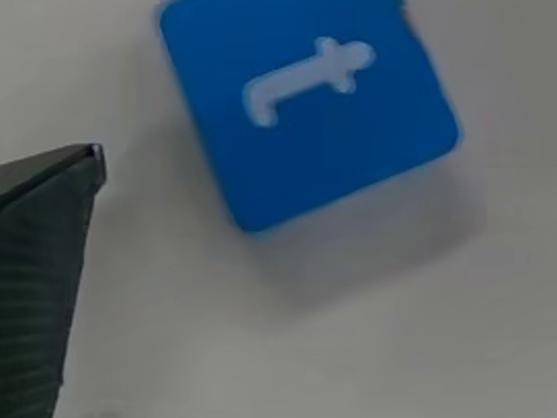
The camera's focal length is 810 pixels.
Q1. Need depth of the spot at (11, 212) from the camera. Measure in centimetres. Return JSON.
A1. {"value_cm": 7.8}

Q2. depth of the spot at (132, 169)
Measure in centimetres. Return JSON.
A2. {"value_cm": 11.0}

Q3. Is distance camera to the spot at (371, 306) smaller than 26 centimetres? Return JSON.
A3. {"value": true}

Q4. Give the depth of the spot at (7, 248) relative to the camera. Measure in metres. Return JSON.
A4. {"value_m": 0.077}

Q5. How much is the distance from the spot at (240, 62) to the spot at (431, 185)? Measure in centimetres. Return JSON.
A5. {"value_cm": 3.1}

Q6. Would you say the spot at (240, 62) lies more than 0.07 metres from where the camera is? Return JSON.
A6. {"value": true}

